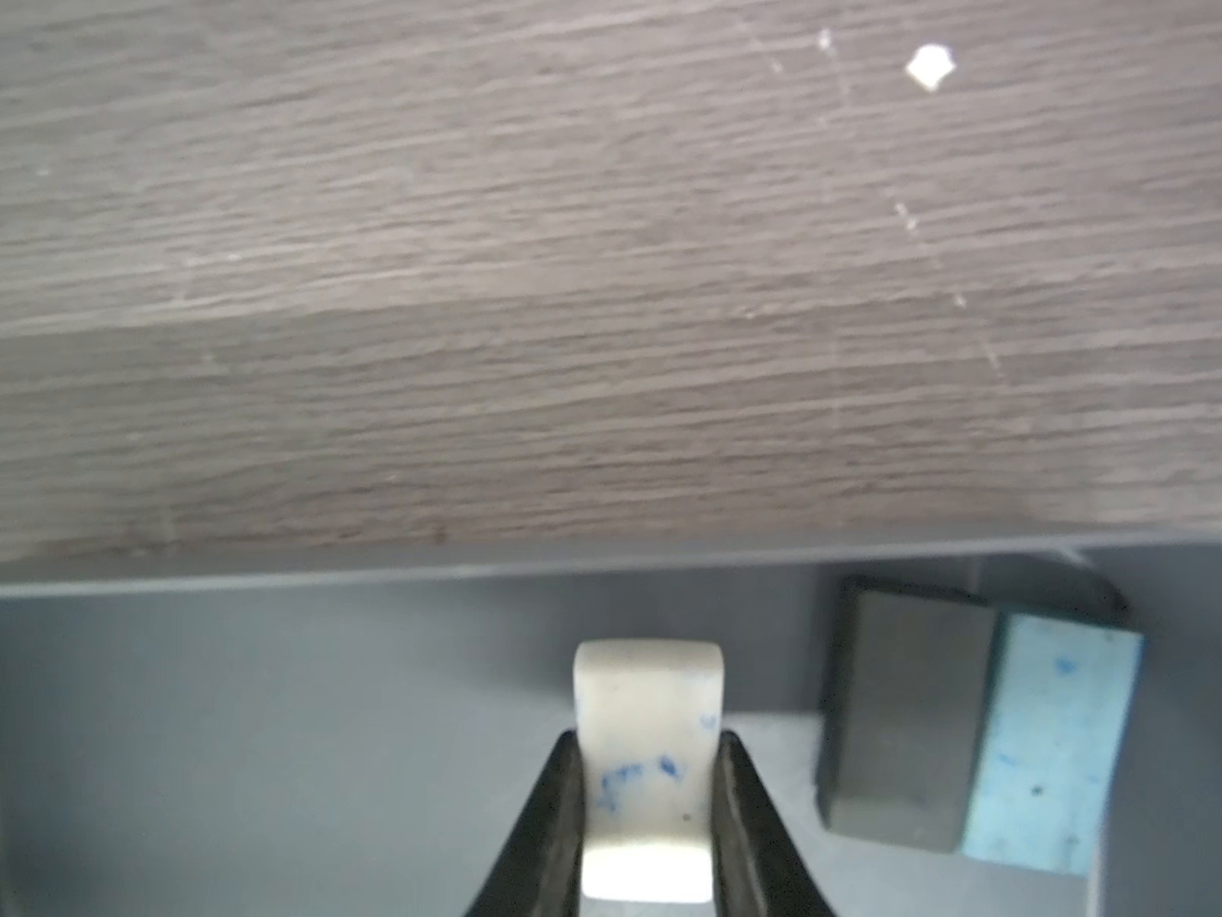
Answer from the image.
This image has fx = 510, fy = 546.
After a quarter turn counterclockwise, is the white eraser located at (648, 685) below or above the blue eraser located at (1066, 666)?
=> below
For someone standing behind the camera and facing the same way, is the blue eraser located at (1066, 666) to their right or left of the white eraser located at (648, 685)?
=> right
